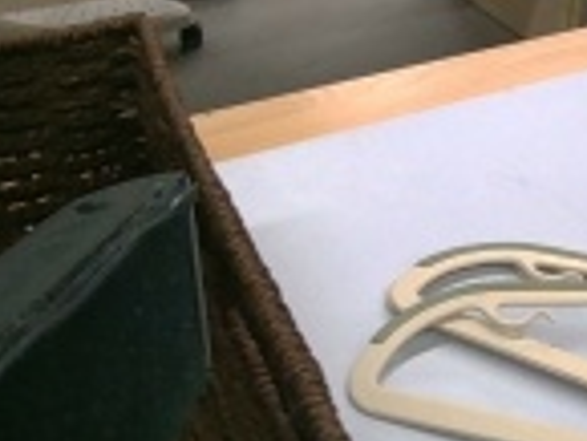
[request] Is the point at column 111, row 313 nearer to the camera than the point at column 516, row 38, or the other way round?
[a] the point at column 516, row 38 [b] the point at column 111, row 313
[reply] b
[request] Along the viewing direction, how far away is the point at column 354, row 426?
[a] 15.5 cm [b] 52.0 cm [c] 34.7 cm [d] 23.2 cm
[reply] c
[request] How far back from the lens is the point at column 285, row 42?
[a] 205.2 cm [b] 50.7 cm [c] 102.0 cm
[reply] a
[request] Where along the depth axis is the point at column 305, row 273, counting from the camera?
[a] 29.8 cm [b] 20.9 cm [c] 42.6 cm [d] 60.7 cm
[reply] c
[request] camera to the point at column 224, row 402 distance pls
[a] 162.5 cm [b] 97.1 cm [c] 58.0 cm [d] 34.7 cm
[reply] d
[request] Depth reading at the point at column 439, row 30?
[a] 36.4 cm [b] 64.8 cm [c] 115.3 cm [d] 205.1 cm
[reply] d
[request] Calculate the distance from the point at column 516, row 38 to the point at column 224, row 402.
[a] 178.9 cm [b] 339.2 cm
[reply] a
